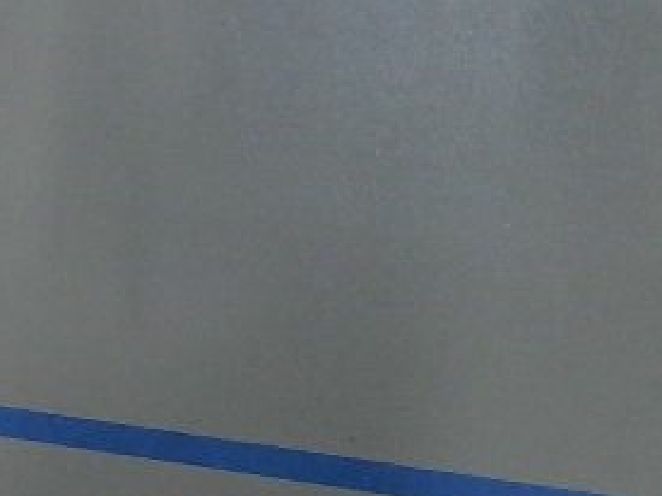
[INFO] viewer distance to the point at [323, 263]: 14.5 inches.
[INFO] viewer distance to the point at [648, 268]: 14.4 inches.
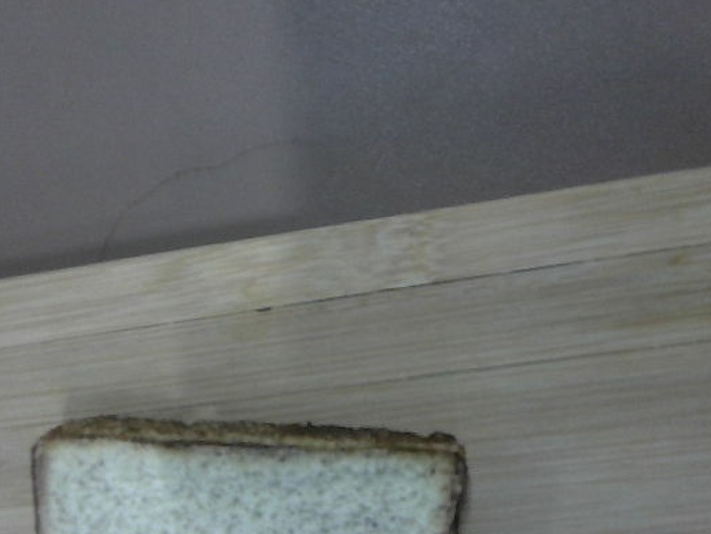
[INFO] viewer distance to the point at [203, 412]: 6.8 inches.
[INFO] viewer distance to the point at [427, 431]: 6.3 inches.
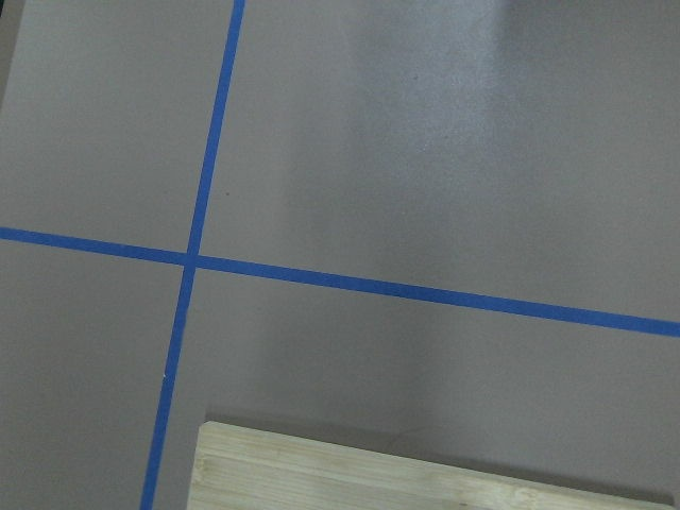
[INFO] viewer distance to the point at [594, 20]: 14.6 inches.
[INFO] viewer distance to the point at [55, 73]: 17.0 inches.
